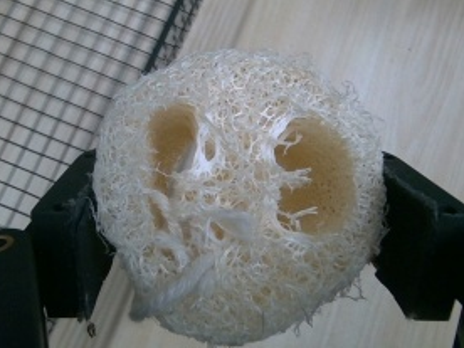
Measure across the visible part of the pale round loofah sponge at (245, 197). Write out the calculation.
Actual size ≈ 6.2 cm
Edge pixels: (98, 197), (384, 197)
Size in the image = 384 - 98 = 286 px
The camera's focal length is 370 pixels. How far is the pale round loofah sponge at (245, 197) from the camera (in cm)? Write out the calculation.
Depth = focal length · actual size / size in the image = 370 · 6.2 / 286 = 8.0 cm
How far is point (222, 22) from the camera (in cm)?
26.4
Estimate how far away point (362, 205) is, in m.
0.078
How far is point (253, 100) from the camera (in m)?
0.078
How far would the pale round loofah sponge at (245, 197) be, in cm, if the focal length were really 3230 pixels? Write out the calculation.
Depth = focal length · actual size / size in the image = 3230 · 6.2 / 286 = 70.0 cm
